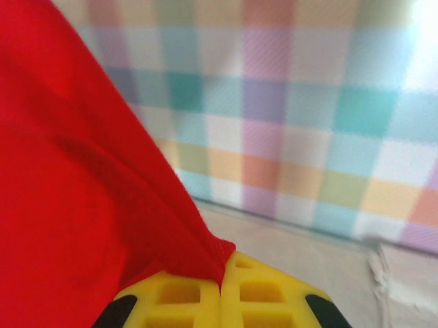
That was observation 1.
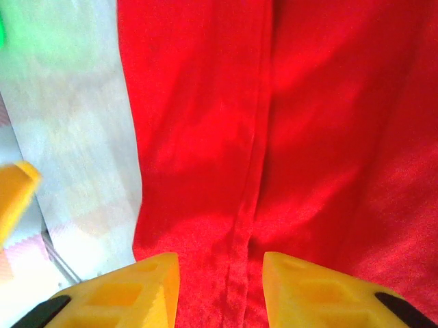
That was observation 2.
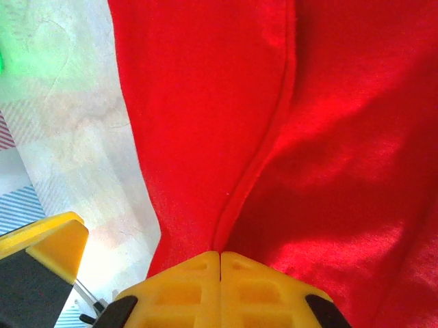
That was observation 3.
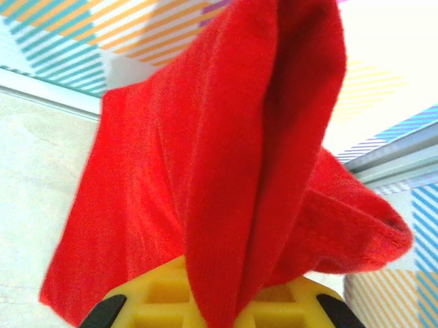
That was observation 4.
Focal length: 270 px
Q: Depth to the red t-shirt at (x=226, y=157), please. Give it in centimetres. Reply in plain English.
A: Estimated at 5.6 cm.
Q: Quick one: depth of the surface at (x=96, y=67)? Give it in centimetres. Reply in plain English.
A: 28.2 cm from the camera.
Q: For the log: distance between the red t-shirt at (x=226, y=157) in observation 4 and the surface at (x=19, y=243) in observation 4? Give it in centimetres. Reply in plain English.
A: Just about 28.8 cm.
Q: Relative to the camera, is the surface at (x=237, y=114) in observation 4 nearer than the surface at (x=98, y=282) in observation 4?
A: Yes
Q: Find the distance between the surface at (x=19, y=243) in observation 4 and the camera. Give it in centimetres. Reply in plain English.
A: The camera is 25.7 cm from the surface at (x=19, y=243) in observation 4.
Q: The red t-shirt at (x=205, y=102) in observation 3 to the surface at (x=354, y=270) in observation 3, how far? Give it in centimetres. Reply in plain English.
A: Somewhere around 9.4 cm.
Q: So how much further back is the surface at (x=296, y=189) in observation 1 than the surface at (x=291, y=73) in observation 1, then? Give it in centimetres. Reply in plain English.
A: Roughly 13.2 cm farther from the camera.
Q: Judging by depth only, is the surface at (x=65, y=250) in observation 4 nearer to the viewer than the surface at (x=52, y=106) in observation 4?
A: Yes
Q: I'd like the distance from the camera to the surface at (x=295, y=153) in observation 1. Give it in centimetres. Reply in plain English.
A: 55.5 cm, roughly.
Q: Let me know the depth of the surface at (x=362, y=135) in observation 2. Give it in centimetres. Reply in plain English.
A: 9.4 cm or so.
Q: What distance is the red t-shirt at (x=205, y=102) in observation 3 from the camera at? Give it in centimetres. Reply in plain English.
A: That's 12.2 cm.
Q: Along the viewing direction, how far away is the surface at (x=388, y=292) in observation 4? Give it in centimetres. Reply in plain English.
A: 29.1 cm or so.
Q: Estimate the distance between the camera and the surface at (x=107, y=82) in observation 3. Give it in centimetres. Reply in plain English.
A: Its depth is about 18.6 cm.
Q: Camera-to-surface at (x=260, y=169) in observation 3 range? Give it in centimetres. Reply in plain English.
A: 11.4 cm from the camera.
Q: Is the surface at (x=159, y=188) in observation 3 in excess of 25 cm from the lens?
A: No
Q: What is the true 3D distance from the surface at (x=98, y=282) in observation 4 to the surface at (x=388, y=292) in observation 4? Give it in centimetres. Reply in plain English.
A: approx 29.7 cm
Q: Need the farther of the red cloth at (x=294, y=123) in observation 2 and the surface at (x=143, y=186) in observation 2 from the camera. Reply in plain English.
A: That would be the surface at (x=143, y=186) in observation 2.
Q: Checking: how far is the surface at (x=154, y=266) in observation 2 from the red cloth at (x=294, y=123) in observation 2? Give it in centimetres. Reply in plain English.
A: Straight line: 7.6 cm.
